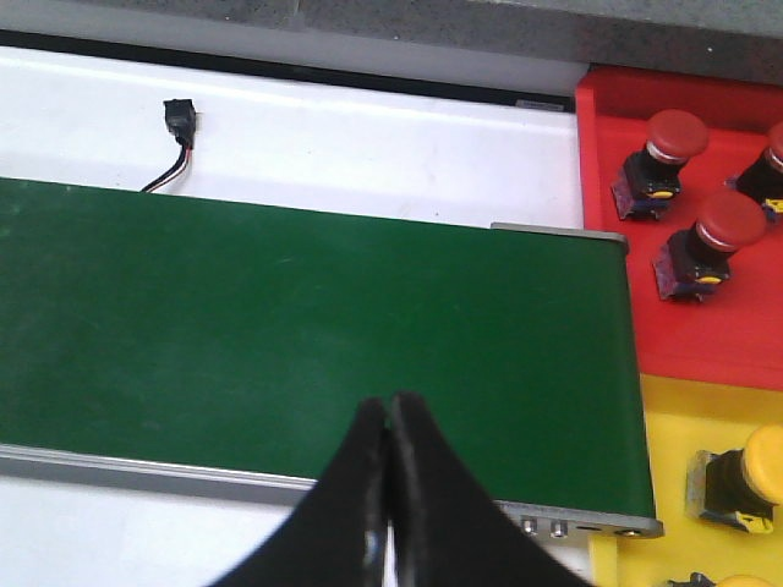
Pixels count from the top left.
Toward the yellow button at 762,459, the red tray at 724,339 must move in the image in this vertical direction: down.
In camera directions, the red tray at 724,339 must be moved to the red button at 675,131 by 3.7 centimetres left, 12.9 centimetres up and 1.3 centimetres back.
